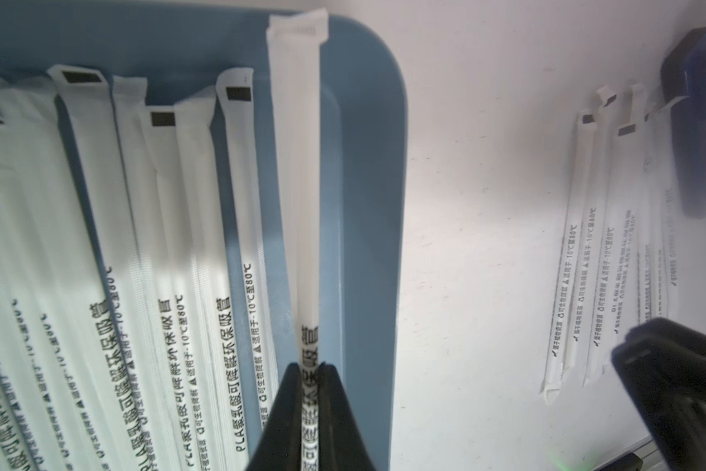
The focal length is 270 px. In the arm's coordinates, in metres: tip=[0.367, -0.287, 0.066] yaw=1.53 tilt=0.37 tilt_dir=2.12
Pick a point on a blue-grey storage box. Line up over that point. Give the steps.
Blue-grey storage box: at (7, 35)
Going straight down, the gripper lands at: (287, 299)
Gap right in the image: about -0.078 m
Gap up in the image: about 0.101 m
Image right, in the arm's axes = (cos(yaw), sin(yaw)) = (cos(1.53), sin(1.53)) = (0.041, 0.999)
Image up, in the arm's axes = (-sin(yaw), cos(yaw)) = (-0.999, 0.041)
Move = gap right * image right + gap up * image up = -0.078 * (0.041, 0.999) + 0.101 * (-0.999, 0.041) = (-0.104, -0.074) m
Goal = tip + move = (0.367, -0.287) + (-0.104, -0.074) = (0.263, -0.361) m
Distance to move = sqrt((-0.104)^2 + (-0.074)^2) = 0.128 m
Lined up already (within 0.02 m)? 0.128 >= 0.02, so no
